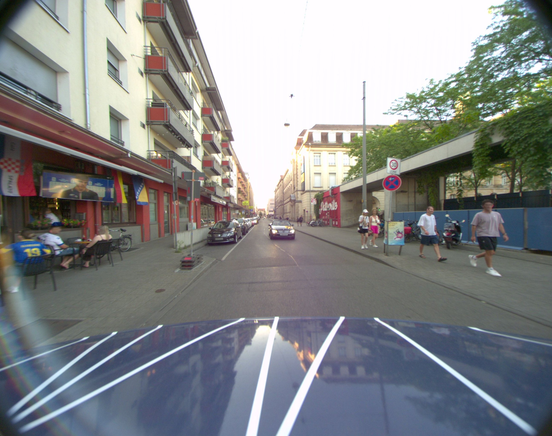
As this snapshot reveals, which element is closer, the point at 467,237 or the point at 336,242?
the point at 467,237

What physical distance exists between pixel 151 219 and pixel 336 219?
19.6 meters

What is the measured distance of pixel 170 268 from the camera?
21.1ft

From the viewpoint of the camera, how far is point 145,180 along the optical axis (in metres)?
9.03

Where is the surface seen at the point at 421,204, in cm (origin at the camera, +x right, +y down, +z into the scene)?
(1069, -116, 1434)

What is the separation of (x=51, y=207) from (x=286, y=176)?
6825 centimetres

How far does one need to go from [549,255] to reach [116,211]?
17.0 metres

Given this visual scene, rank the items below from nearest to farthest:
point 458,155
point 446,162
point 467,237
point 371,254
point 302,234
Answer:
point 467,237
point 371,254
point 458,155
point 446,162
point 302,234

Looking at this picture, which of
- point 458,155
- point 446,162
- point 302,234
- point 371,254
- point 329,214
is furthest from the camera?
point 329,214

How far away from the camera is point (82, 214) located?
6.97m

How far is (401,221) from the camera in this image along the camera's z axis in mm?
12839

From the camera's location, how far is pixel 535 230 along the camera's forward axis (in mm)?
6526

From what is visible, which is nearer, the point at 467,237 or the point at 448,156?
the point at 467,237

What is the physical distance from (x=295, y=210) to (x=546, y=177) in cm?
4395

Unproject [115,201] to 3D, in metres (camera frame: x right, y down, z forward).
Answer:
(-6.64, -0.78, 7.97)

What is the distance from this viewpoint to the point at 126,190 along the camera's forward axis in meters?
10.2

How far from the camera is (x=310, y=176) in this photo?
43.1m

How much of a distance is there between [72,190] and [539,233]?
15.5 metres

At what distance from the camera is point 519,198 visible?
978 cm

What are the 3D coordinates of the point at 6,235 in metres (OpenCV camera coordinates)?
(-8.01, 0.47, 5.74)

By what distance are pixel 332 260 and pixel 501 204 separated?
10.9 metres

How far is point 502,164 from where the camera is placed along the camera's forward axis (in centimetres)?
1041

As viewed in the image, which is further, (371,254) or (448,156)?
(448,156)
